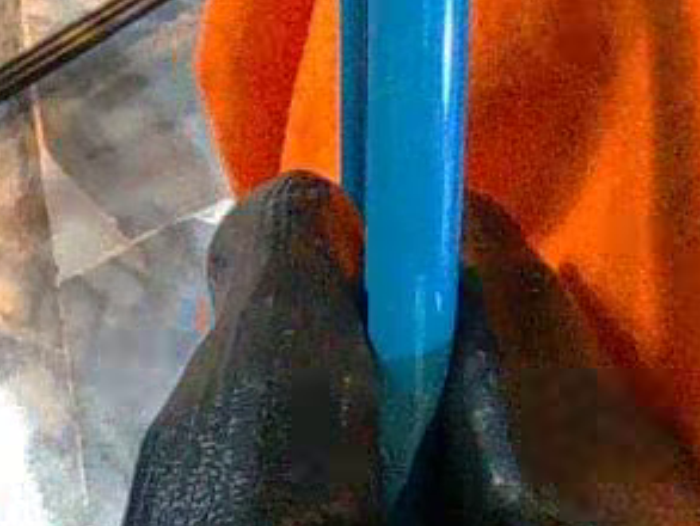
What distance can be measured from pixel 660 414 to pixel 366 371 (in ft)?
0.082

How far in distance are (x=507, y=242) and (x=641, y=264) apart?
0.011 m

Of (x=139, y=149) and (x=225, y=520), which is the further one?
(x=139, y=149)

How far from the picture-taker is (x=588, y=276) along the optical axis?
89 millimetres

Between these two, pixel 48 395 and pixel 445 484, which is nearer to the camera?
pixel 445 484

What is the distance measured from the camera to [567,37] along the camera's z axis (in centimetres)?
9.1

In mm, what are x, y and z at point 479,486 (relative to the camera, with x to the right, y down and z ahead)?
(8, 14, 62)

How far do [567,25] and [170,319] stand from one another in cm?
72.5

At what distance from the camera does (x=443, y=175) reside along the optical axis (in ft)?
0.220

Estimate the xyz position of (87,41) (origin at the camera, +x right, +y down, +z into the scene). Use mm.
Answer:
(-232, -194, 836)

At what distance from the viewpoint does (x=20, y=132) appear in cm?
82.6

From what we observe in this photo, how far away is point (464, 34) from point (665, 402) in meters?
0.032

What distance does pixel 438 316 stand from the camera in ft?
0.230

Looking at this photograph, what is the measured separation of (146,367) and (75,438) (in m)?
0.077

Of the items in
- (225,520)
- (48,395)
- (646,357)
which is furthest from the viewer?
(48,395)

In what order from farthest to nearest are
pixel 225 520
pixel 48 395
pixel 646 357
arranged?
1. pixel 48 395
2. pixel 646 357
3. pixel 225 520

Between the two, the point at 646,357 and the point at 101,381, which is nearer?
the point at 646,357

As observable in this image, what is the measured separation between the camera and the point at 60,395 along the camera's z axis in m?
0.762

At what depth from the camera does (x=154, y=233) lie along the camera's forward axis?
814 millimetres

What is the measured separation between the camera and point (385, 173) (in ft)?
0.222

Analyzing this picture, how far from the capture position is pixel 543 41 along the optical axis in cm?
9.5

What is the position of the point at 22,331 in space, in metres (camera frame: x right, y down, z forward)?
(-0.265, 0.055, 0.775)

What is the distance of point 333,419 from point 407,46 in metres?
0.025
